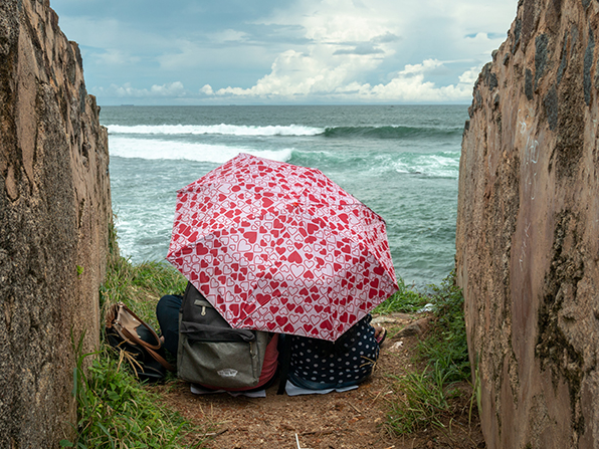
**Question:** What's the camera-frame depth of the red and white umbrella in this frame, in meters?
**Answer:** about 3.06 meters

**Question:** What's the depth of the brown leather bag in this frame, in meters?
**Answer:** about 3.10 meters

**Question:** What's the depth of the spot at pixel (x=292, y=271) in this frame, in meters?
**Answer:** about 3.02 meters

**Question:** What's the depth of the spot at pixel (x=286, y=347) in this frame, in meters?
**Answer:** about 3.18 meters

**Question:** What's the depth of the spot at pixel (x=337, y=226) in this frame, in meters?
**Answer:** about 3.20 meters

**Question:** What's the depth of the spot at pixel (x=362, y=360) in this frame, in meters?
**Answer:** about 3.20 meters

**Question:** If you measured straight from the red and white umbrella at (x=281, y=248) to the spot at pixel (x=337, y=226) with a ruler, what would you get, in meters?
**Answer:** about 0.28 meters

